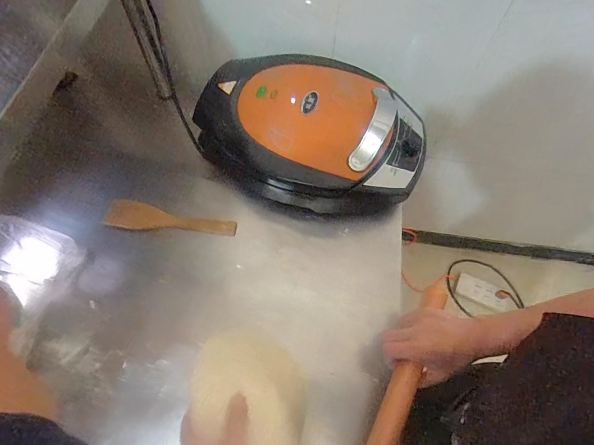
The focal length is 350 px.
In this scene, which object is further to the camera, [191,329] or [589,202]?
[589,202]

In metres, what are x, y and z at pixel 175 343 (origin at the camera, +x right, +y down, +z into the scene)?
(-0.190, 0.189, 0.555)

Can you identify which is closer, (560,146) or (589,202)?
(560,146)

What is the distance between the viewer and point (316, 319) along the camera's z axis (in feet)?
1.944

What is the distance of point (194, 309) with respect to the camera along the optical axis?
1.907 feet

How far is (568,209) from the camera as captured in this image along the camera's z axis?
1.128 meters

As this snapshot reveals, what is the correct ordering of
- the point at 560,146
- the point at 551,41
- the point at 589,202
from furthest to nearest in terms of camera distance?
1. the point at 589,202
2. the point at 560,146
3. the point at 551,41

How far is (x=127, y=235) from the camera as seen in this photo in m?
0.636

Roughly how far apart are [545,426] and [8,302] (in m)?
0.626

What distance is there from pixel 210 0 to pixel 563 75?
2.337ft

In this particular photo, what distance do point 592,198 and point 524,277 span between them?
45.8cm

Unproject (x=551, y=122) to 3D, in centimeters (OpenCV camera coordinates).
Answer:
(60.1, -23.7, 83.8)

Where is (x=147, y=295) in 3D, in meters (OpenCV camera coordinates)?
(-0.247, 0.121, 0.588)

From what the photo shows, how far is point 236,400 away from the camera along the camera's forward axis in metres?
0.360

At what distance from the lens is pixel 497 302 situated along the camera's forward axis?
131.7 centimetres

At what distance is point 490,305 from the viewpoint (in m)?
1.333

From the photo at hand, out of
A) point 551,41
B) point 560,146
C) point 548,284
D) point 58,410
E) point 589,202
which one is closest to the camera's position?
point 58,410

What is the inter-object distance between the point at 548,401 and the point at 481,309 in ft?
4.015

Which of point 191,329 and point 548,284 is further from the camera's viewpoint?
point 548,284

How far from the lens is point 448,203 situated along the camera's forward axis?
120.2 cm

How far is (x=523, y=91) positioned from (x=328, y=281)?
585mm

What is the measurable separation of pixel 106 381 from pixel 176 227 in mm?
264

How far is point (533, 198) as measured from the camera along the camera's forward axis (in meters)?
1.122
